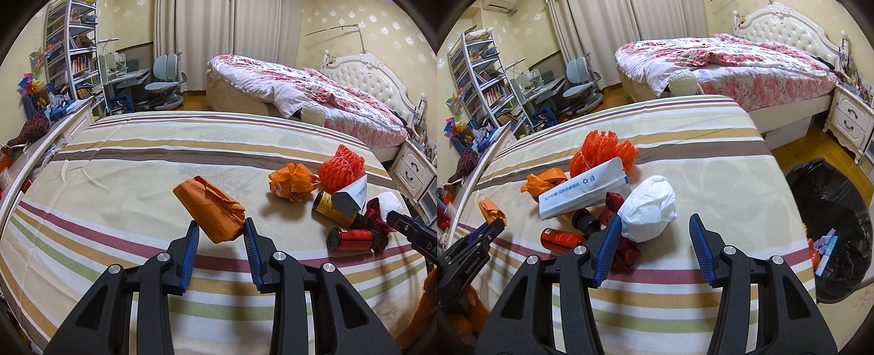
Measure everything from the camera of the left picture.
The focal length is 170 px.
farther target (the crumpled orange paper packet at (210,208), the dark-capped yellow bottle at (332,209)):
the dark-capped yellow bottle
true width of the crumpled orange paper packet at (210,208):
2.7 cm
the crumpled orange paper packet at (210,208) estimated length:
5.0 cm
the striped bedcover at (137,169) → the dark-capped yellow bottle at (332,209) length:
24.4 cm
